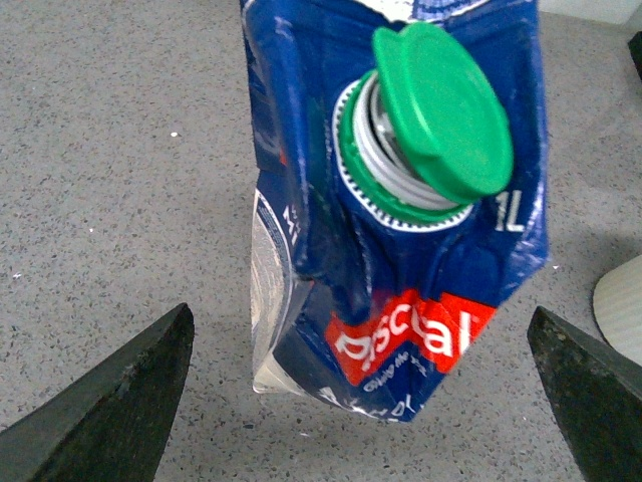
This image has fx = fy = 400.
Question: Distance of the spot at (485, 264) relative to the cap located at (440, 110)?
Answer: About 1.2 in

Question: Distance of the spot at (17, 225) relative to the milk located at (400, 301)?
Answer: About 10.5 in

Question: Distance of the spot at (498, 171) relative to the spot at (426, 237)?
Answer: About 0.7 in

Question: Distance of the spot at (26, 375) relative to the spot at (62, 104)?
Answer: About 8.0 in

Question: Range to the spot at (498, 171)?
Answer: About 2.5 in

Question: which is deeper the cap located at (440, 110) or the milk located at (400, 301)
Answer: The milk

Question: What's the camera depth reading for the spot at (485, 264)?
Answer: About 3.0 in

